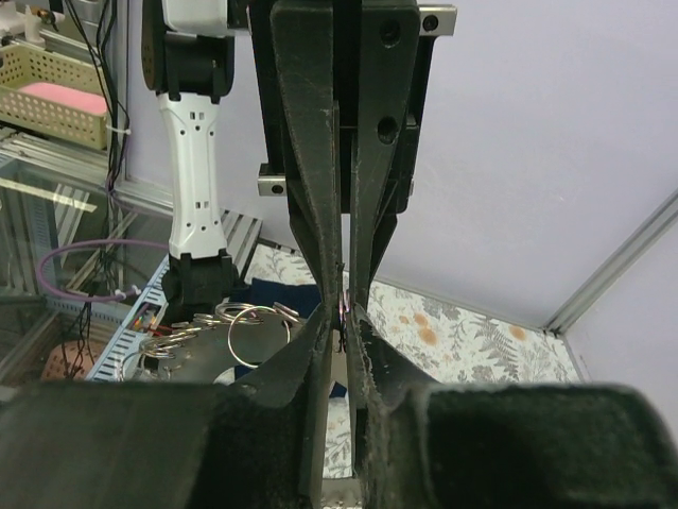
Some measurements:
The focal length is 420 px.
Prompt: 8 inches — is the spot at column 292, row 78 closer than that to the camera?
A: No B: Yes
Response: B: Yes

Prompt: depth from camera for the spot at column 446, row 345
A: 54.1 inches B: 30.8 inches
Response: B: 30.8 inches

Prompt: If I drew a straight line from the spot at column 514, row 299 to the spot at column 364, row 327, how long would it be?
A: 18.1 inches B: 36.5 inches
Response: B: 36.5 inches

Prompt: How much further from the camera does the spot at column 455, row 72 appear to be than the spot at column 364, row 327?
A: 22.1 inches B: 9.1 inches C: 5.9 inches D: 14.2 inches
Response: A: 22.1 inches

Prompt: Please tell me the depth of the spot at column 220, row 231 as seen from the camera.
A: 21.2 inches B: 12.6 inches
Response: A: 21.2 inches

